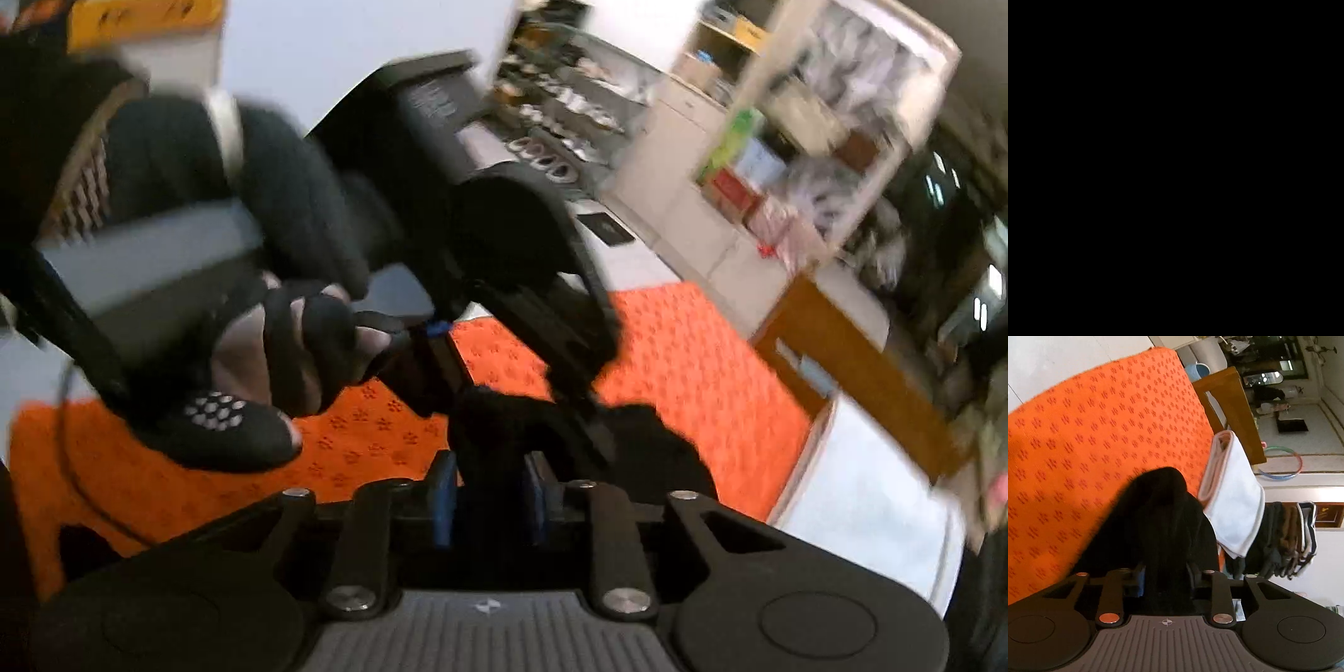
Can you tell how much farther the camera is from the blue bucket at pixel (1196, 369) than from the orange patterned cloth at pixel (1079, 439)?
A) 3.320 metres B) 0.755 metres C) 6.963 metres D) 1.583 metres
D) 1.583 metres
I need to know: is the wooden chair at pixel (1231, 411) nearer the camera than point (1191, 488) is?
A) Yes B) No
B) No
checking depth order, point (1294, 587) or point (1060, 530) nearer the camera?
A) point (1060, 530) B) point (1294, 587)
A) point (1060, 530)
